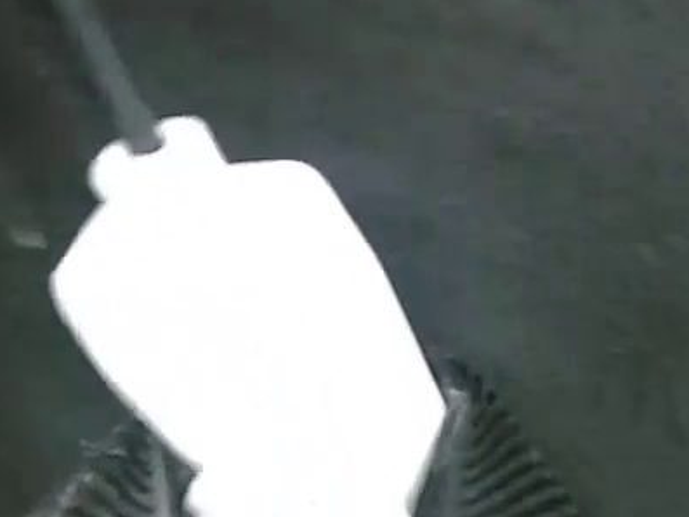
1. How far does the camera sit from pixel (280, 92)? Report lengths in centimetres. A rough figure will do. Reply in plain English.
Pixel (280, 92) sits 11 cm from the camera.
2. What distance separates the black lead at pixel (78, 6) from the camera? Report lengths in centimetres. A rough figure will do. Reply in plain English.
The distance between the lens and the black lead at pixel (78, 6) is 10 cm.
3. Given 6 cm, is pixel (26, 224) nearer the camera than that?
No
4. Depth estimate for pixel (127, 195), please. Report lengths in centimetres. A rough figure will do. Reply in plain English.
In camera coordinates, pixel (127, 195) has a depth of 10 cm.
